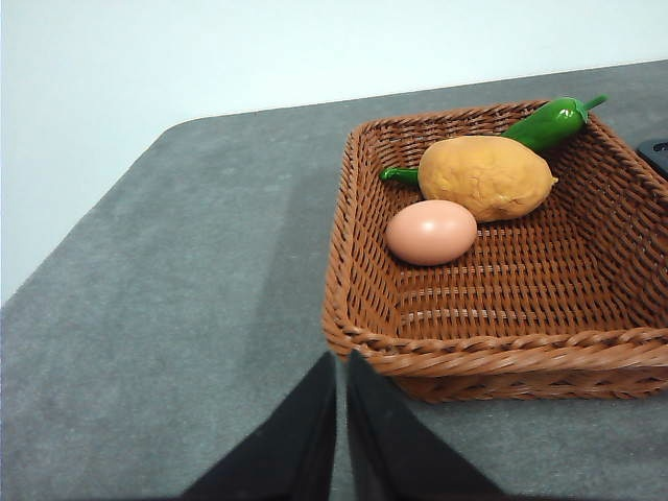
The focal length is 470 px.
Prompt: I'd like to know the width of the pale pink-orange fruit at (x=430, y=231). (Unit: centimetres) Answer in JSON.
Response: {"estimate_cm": 4.3}

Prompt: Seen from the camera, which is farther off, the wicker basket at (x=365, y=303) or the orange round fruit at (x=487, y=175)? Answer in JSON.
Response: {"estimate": "orange round fruit"}

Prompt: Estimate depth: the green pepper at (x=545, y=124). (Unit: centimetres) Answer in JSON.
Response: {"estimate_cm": 36.4}

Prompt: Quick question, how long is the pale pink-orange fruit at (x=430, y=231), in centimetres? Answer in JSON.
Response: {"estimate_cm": 6.0}

